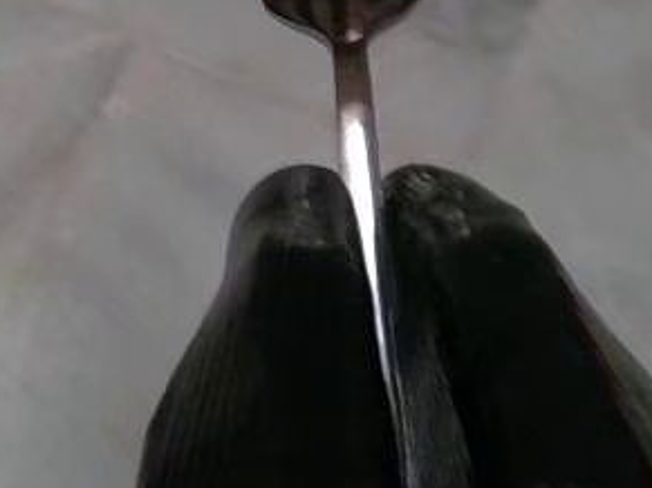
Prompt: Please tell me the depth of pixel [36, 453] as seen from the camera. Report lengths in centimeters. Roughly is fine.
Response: 69 centimeters

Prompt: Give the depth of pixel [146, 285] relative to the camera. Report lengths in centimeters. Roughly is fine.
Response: 71 centimeters

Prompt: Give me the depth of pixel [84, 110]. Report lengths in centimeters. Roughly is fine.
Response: 74 centimeters

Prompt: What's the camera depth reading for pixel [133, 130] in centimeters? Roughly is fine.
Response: 74 centimeters

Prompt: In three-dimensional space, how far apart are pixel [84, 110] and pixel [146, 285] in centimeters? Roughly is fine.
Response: 16 centimeters

